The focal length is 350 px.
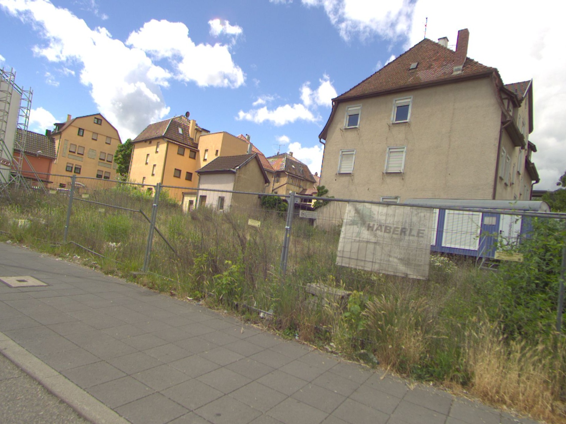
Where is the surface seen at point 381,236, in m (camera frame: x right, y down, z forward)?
(1.29, 0.31, 4.57)

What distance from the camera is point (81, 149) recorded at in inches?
2358

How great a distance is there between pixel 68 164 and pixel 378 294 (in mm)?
64857

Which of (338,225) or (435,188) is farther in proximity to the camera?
(338,225)

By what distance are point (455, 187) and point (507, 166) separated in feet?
11.2

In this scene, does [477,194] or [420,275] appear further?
[477,194]

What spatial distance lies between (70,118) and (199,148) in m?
32.6

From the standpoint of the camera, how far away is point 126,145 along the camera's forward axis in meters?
57.5

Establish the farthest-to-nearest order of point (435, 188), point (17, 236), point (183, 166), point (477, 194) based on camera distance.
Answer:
point (183, 166), point (435, 188), point (477, 194), point (17, 236)

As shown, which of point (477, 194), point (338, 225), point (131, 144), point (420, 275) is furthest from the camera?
point (131, 144)

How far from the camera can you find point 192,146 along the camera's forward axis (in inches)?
2022

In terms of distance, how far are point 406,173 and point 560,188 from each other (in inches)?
1105

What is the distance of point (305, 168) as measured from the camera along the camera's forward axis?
72017 millimetres

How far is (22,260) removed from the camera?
7445 millimetres

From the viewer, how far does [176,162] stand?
48.6m

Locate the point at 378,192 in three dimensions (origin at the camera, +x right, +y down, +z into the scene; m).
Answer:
(5.87, -1.17, 21.43)

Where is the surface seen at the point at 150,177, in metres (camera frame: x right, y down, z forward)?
(-18.68, -4.63, 49.30)

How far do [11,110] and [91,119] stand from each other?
44832mm

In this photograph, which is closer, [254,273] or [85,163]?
[254,273]

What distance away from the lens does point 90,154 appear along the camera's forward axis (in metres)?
60.8

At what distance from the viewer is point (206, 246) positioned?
27.2 ft

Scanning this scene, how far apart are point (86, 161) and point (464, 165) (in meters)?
60.7

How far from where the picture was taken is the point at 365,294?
6.76 metres
